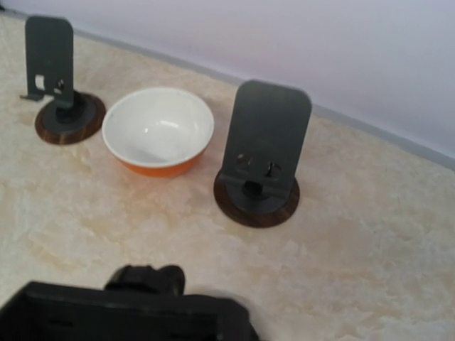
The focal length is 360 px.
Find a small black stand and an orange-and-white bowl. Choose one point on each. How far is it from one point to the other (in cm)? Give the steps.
Small black stand: pixel (73, 116), depth ≈ 43.5 cm
Orange-and-white bowl: pixel (157, 129), depth ≈ 41.7 cm
Offset in the image plane ≈ 11.4 cm
Depth offset = 43.5 - 41.7 = 1.8 cm
Straight-line distance = sqrt(offset in the image plane^2 + depth offset^2) = sqrt(11.4^2 + 1.8^2) = 11.5 cm
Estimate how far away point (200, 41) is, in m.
0.528
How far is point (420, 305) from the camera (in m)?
0.321
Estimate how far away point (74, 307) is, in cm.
9.2
